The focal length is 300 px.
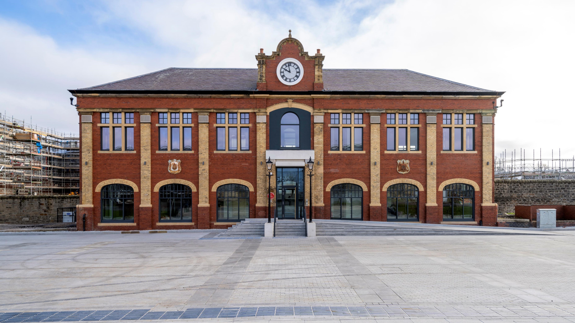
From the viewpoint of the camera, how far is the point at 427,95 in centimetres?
2075

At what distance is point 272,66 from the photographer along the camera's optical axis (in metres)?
21.0

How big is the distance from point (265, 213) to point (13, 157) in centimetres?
3227

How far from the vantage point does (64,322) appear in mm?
6477

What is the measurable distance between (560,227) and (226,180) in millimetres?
22675

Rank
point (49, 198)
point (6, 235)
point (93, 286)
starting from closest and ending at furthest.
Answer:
point (93, 286) < point (6, 235) < point (49, 198)

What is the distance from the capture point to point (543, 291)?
27.0 ft

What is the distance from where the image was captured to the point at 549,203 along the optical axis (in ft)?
80.8

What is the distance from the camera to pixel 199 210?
799 inches

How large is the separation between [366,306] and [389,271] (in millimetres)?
3371

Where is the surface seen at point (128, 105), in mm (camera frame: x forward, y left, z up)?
(20453, 10793, 3767)

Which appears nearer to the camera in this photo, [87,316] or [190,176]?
[87,316]

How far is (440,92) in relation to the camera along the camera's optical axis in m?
20.5

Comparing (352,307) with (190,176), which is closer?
(352,307)

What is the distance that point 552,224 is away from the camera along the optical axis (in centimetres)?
2031

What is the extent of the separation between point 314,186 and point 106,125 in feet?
48.1

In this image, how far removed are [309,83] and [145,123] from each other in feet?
37.8

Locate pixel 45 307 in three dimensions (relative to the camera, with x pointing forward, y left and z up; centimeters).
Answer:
(736, 589, -356)

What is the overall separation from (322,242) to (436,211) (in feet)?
32.7

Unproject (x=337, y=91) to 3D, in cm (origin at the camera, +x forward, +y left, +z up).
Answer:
(2055, -341, 480)

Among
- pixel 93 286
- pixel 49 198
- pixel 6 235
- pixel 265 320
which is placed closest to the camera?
pixel 265 320

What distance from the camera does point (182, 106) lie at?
20.6 m

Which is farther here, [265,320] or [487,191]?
[487,191]
